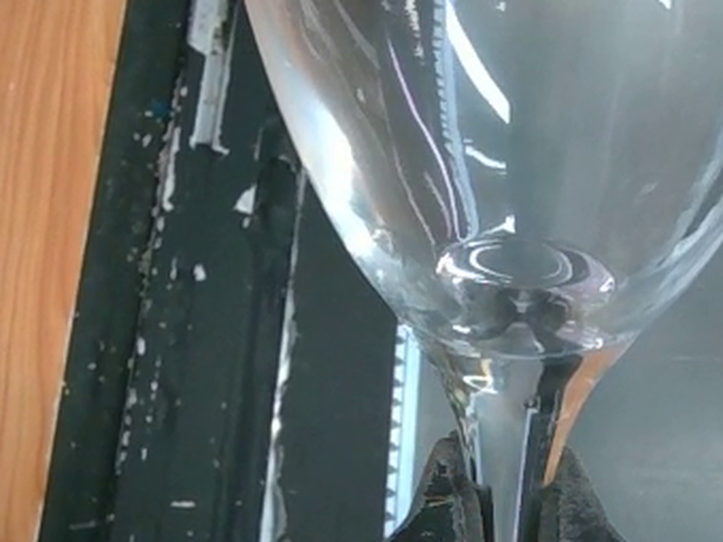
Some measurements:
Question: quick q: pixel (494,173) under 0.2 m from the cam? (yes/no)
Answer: yes

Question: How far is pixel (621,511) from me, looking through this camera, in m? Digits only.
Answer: 0.460

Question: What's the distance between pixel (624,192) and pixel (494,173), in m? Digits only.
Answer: 0.011

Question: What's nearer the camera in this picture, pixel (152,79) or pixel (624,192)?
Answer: pixel (624,192)

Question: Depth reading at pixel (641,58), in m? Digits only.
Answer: 0.074

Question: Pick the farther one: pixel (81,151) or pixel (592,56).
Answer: pixel (81,151)

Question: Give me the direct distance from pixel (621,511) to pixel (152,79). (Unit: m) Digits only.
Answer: 0.317

